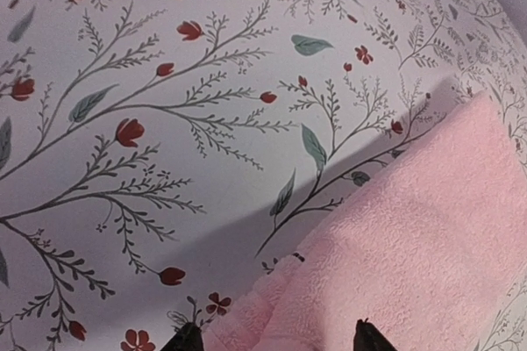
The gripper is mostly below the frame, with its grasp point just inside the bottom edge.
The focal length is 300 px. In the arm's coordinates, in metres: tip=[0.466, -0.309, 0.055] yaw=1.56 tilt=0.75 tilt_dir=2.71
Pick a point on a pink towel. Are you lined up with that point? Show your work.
Pink towel: pixel (419, 255)
Going straight down, the gripper lands at: (257, 321)
Error right in the image ≈ 0.099 m
Error up in the image ≈ 0.025 m
Image right, in the arm's axes = (cos(yaw), sin(yaw)) = (cos(1.56), sin(1.56)) = (0.011, 1.000)
Image up, in the arm's axes = (-sin(yaw), cos(yaw)) = (-1.000, 0.011)
Move = error right × image right + error up × image up = 0.099 × (0.011, 1.000) + 0.025 × (-1.000, 0.011) = (-0.024, 0.099) m
Goal = tip + move = (0.466, -0.309) + (-0.024, 0.099) = (0.442, -0.210) m
Distance to move = √((-0.024)² + 0.099²) = 0.102 m
Lined up (within 0.02 m)? 0.102 ≥ 0.02, so no
